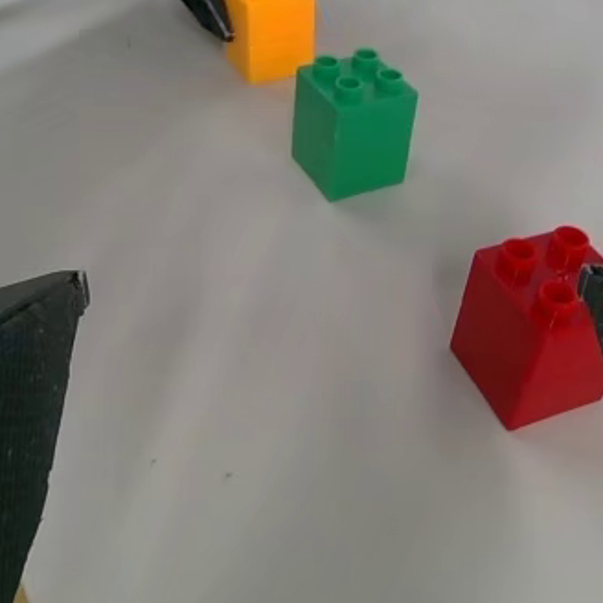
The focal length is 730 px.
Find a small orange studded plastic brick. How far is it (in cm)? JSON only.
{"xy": [271, 0], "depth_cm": 29.8}
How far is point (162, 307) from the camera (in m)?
0.214
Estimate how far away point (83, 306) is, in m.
0.104
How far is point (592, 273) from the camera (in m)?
0.104
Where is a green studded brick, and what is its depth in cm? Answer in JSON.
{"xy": [353, 102], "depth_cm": 23.9}
